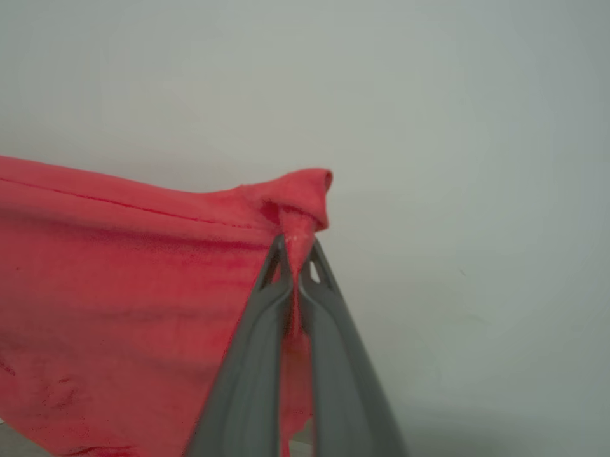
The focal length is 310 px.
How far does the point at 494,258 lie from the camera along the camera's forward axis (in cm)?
29.2

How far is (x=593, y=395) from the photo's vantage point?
0.366 meters

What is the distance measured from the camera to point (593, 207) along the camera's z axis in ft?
0.849

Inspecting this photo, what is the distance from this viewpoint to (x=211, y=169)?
27.7 centimetres

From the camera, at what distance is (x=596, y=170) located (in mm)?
245

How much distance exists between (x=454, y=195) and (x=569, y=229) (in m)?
0.105

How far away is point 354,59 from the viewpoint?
226 mm

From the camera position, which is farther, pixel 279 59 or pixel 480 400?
pixel 480 400

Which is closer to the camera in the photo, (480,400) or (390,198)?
(390,198)

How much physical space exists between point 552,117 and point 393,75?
4.79 inches

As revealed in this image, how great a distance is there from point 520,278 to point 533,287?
0.68 inches

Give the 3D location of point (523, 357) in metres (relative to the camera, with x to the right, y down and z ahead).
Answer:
(0.240, 0.142, 0.346)

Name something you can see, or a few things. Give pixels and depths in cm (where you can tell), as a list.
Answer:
- garment [76,285]
- pale wall [521,159]: 24.7 cm

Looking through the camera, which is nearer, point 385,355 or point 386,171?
point 386,171

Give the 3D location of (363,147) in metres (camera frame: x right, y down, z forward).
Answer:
(0.047, -0.066, 0.256)

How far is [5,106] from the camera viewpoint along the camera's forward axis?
26.6 cm

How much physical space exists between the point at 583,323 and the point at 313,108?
34.1 cm

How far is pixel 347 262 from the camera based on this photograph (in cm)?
31.1
